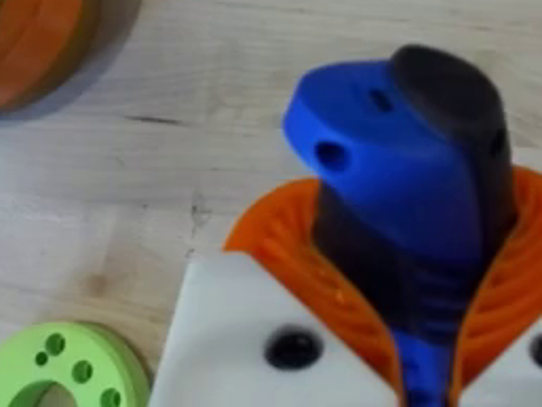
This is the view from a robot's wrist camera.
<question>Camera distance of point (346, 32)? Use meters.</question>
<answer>Close to 0.384 meters.</answer>
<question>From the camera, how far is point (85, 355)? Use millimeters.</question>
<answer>Looks like 382 millimeters.</answer>
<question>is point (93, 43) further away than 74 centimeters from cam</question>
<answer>no</answer>
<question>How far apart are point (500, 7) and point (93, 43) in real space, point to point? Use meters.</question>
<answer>About 0.220 meters.</answer>
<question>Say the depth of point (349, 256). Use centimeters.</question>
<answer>The camera is 15.5 centimeters from point (349, 256).</answer>
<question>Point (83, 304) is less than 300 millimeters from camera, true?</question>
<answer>no</answer>
